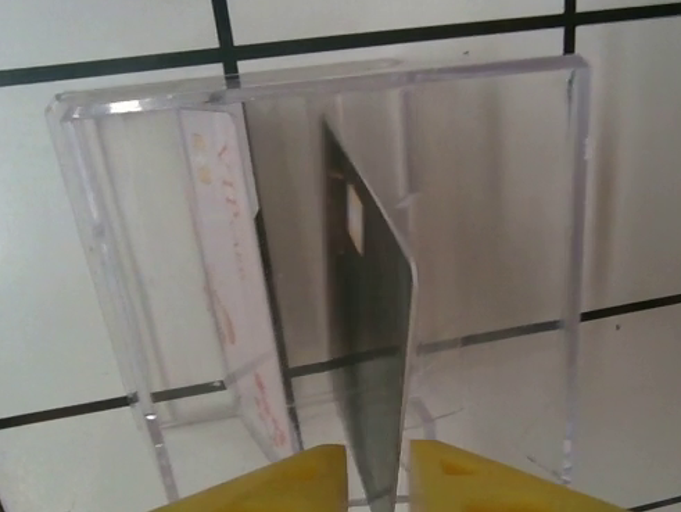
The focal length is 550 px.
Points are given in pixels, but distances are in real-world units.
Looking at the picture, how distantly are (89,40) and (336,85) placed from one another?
65mm

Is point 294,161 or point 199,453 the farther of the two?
point 199,453

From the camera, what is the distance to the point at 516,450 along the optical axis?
208 millimetres

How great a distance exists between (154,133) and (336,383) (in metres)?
0.097

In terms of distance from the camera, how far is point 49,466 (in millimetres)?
181

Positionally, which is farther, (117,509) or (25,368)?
(117,509)

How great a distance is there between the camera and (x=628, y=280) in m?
0.191

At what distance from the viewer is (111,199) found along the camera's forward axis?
15.7 cm

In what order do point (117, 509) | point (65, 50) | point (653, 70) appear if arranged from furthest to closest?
1. point (117, 509)
2. point (653, 70)
3. point (65, 50)

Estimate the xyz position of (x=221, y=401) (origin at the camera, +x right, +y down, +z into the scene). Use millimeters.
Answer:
(-39, 48, 182)

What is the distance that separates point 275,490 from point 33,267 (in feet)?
0.401

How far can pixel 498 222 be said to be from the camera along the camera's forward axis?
0.579 feet

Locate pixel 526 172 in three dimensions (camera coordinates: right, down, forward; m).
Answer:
(0.059, -0.027, 0.173)

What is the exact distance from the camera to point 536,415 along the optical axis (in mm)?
204

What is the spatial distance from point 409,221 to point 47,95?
10.6 cm

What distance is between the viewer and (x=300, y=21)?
0.150m

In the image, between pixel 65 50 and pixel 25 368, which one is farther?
pixel 25 368

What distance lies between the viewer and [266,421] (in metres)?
0.187

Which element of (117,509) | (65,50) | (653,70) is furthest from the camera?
(117,509)

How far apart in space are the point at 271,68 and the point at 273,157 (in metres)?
0.024

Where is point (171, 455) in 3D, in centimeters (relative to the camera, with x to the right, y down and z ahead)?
(-5.7, 6.8, 18.6)

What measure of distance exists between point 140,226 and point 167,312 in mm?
28

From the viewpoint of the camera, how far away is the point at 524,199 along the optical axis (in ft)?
0.575
